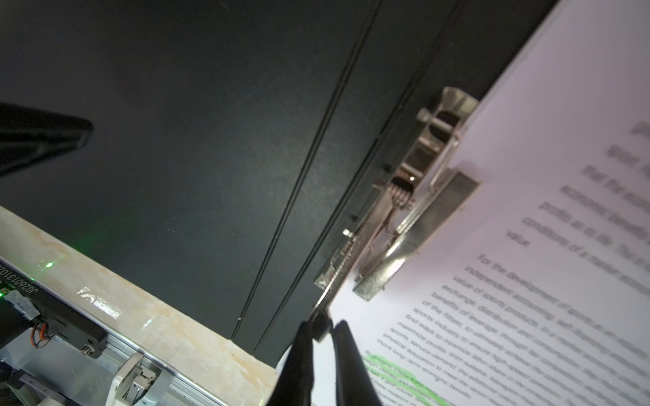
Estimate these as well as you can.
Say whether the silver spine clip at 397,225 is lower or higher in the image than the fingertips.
In the image, the silver spine clip at 397,225 appears higher than the fingertips.

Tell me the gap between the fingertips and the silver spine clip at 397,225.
That's about 5.2 centimeters.

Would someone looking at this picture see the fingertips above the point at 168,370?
Yes.

